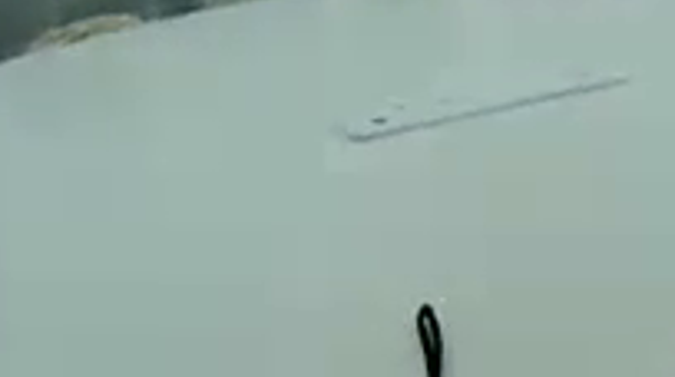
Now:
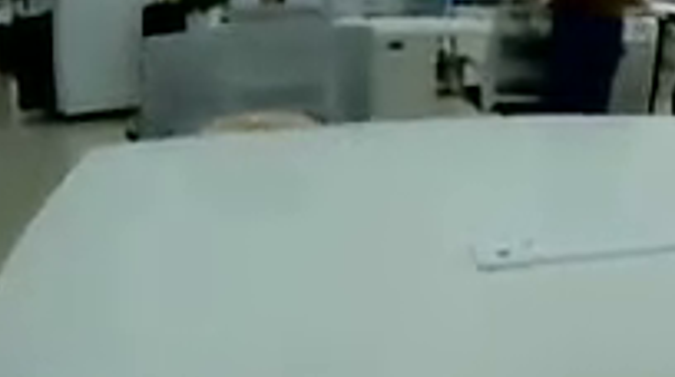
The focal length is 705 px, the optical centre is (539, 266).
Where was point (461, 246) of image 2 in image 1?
[329, 121]
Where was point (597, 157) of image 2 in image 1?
[447, 15]
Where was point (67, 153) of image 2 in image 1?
out of view
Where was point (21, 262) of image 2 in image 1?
out of view
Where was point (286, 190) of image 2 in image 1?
[127, 94]
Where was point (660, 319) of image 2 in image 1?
[560, 169]
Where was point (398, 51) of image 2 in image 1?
out of view
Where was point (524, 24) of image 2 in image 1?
out of view
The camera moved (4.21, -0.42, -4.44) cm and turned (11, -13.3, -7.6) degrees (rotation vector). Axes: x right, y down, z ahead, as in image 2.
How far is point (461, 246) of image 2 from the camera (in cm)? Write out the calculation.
Match in image 1: (329, 121)
Lens distortion: too large to triangulate
Estimated depth ≈ 65.2 cm
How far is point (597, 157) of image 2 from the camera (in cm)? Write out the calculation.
Match in image 1: (447, 15)
Lens distortion: too large to triangulate
Estimated depth ≈ 99.6 cm
